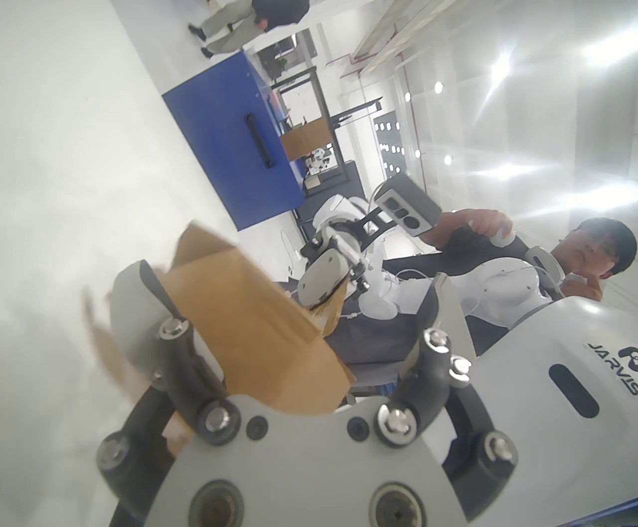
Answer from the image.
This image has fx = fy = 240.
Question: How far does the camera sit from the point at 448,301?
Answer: around 3.9 inches

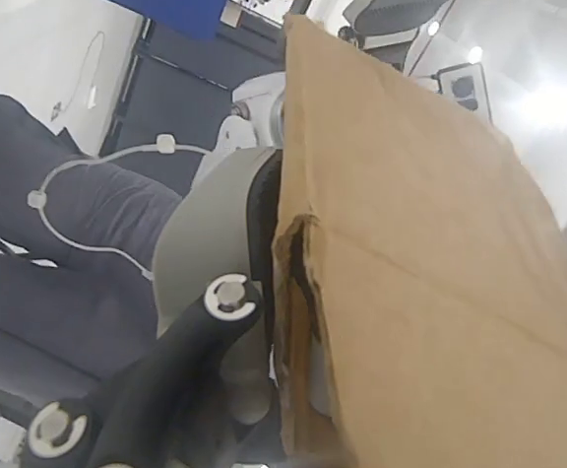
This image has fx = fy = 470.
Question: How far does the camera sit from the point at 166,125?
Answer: around 205.1 inches

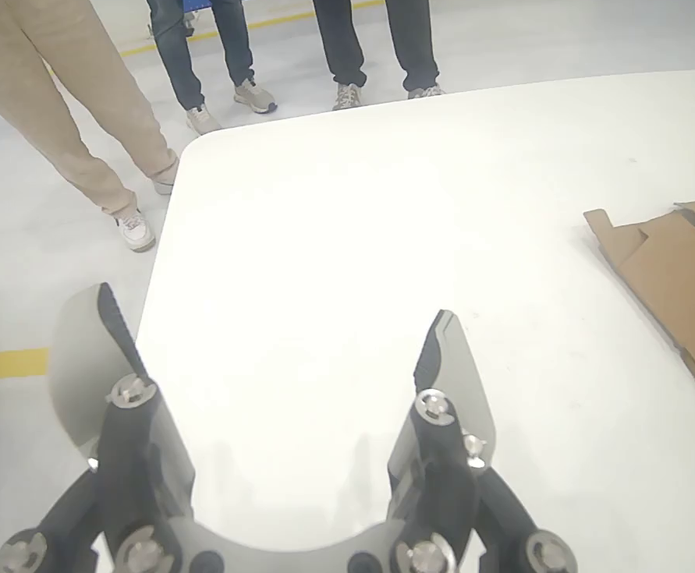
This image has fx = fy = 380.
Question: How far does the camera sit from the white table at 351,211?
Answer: around 16.0 inches

